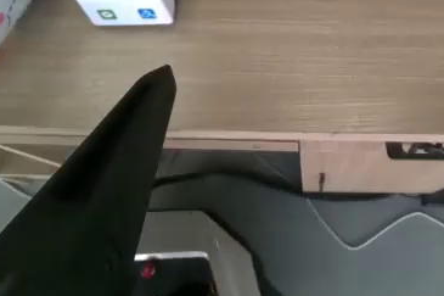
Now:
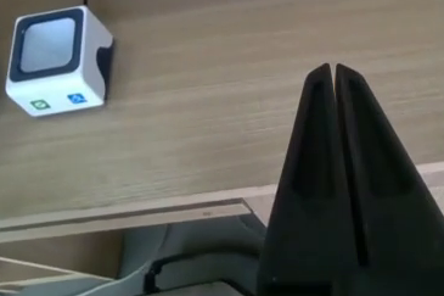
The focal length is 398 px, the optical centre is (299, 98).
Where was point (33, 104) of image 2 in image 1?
[99, 12]
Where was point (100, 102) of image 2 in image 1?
[169, 21]
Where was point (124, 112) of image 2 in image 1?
[192, 35]
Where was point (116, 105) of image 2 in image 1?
[184, 26]
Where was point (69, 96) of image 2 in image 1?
[140, 11]
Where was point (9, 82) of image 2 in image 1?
out of view
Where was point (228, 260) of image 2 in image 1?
[237, 183]
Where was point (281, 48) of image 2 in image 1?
out of view
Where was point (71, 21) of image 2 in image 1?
out of view
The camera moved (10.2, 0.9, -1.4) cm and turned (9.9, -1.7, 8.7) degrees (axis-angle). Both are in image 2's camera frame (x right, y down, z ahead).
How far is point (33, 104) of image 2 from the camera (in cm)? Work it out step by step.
Match in image 1: (99, 12)
Lens distortion: small
Without the rotation = (99, 12) rotated by (-9.9, 1.7, -8.7) degrees = (111, 112)
Shift in x = 111 − 33 = 78 px
Pixels from centre = 111 − 299 = -188 px
Depth = (focal length × move right − pixels from centre × move ahead) / shift = (398 × 10.2 − (-188) × (-1.4)) / 78 = (4059.6 − 263.2) / 78 = 3796.4 / 78 = 48.7 cm
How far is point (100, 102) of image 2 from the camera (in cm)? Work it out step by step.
Match in image 1: (169, 21)
Lens distortion: small
Without the rotation = (169, 21) rotated by (-9.9, 1.7, -8.7) degrees = (179, 110)
Shift in x = 179 − 100 = 79 px
Pixels from centre = 179 − 299 = -120 px
Depth = (focal length × move right − pixels from centre × move ahead) / shift = (398 × 10.2 − (-120) × (-1.4)) / 79 = (4059.6 − 168) / 79 = 3891.6 / 79 = 49.3 cm
